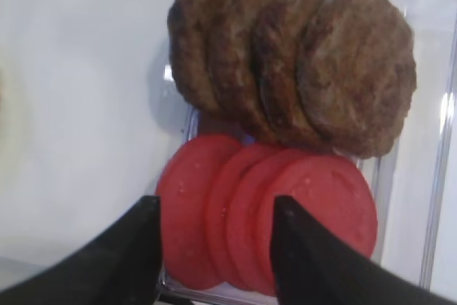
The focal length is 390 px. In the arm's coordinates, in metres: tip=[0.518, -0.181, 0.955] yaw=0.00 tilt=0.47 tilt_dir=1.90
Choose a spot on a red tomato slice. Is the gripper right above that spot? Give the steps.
Red tomato slice: pixel (189, 174)
Going straight down, the gripper lands at: (240, 202)
Offset right in the image ≈ -0.025 m
Offset up in the image ≈ 0.014 m
Image right, in the arm's axes = (cos(yaw), sin(yaw)) = (cos(0.00), sin(0.00)) = (1.000, 0.000)
Image up, in the arm's axes = (-sin(yaw), cos(yaw)) = (0.000, 1.000)
Move = offset right × image right + offset up × image up = -0.025 × (1.000, 0.000) + 0.014 × (0.000, 1.000) = (-0.025, 0.014) m
Target = tip + move = (0.518, -0.181) + (-0.025, 0.014) = (0.493, -0.167) m
Length of the move = √((-0.025)² + 0.014²) = 0.029 m
Lined up (within 0.02 m)? 0.029 ≥ 0.02, so no
